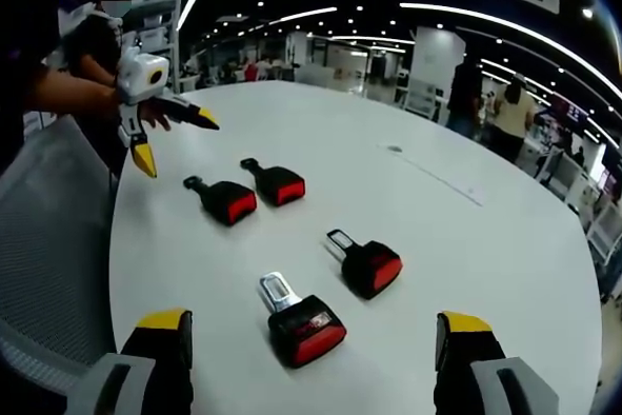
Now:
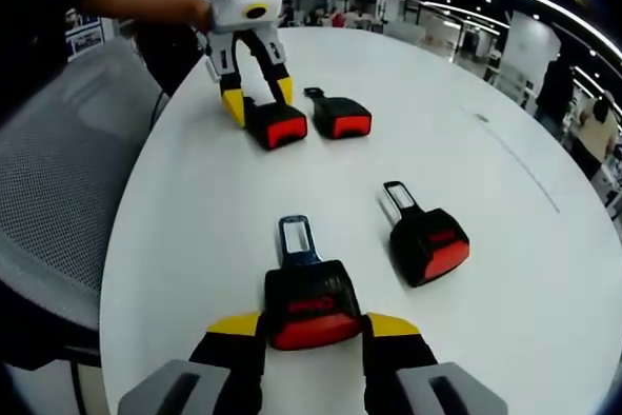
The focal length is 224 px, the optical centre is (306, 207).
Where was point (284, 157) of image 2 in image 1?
[243, 229]
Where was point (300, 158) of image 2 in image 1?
[256, 228]
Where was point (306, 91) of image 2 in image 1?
[243, 163]
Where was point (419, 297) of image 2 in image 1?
[375, 305]
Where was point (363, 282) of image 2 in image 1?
[333, 307]
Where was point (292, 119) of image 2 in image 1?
[243, 197]
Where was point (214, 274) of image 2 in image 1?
[223, 332]
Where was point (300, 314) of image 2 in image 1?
[302, 336]
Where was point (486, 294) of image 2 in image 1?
[428, 287]
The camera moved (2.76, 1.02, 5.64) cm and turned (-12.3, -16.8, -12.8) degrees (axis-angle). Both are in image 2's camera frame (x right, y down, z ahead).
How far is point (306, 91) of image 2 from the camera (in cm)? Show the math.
Same point in image 1: (243, 163)
Lens distortion: too large to triangulate
Estimated depth ≈ 33.0 cm
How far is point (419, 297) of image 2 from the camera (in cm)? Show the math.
Same point in image 1: (375, 305)
Lens distortion: too large to triangulate
Estimated depth ≈ 13.6 cm
